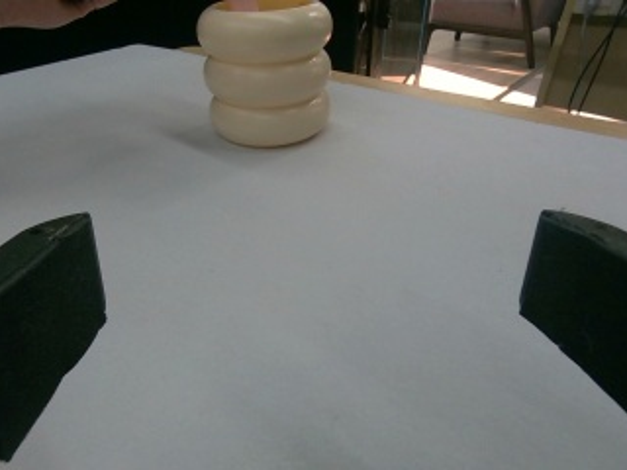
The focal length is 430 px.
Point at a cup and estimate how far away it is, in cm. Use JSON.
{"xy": [269, 63], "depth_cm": 30.9}
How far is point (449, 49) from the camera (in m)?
3.45
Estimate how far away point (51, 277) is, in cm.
7.2
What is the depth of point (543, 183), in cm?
28.0
